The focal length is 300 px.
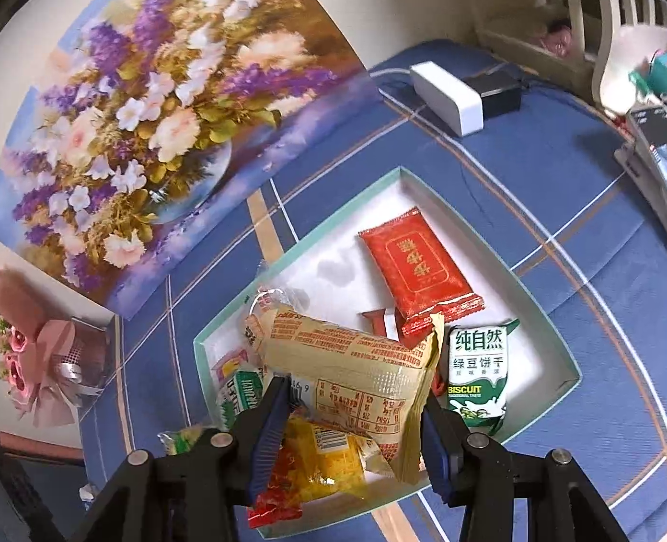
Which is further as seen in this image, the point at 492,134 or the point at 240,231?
the point at 240,231

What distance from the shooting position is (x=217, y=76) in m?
0.28

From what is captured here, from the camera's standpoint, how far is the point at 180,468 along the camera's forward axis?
6.3 centimetres

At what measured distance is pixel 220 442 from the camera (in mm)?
71

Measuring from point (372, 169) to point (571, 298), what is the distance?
23.7 centimetres

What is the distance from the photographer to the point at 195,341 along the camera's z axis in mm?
302

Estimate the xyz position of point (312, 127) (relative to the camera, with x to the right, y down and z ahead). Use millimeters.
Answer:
(-29, -192, 360)

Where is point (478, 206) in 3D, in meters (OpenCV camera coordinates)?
(0.128, -0.061, 0.236)

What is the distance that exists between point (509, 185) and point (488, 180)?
0.02 m

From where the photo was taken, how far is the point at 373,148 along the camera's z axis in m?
0.32

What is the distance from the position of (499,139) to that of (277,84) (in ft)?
0.86

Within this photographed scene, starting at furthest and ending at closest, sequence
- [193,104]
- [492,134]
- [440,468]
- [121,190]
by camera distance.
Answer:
[121,190]
[193,104]
[492,134]
[440,468]

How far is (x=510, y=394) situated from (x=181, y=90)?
448mm

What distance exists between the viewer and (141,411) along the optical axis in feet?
1.21

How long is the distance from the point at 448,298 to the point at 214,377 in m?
0.25

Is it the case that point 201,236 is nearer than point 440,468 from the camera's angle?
No

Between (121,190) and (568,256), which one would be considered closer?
(568,256)

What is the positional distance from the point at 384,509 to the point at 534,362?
0.536 ft

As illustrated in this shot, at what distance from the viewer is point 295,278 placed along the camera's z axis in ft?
0.98

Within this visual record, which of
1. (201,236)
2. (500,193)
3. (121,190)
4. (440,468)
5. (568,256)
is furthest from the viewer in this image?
(201,236)

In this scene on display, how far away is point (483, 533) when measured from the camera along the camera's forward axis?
3.6 centimetres

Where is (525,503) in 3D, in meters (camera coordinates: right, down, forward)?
(0.138, 0.162, 0.126)

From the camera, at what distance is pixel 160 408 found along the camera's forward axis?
0.34 meters
